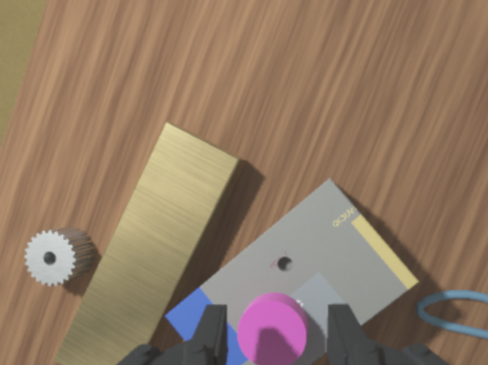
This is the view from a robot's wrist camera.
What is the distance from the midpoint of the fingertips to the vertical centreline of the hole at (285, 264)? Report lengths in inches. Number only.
0.7
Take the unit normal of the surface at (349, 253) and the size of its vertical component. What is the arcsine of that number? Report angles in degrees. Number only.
90
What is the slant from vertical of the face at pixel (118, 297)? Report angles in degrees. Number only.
90
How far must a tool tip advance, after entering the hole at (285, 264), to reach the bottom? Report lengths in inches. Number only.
0.2
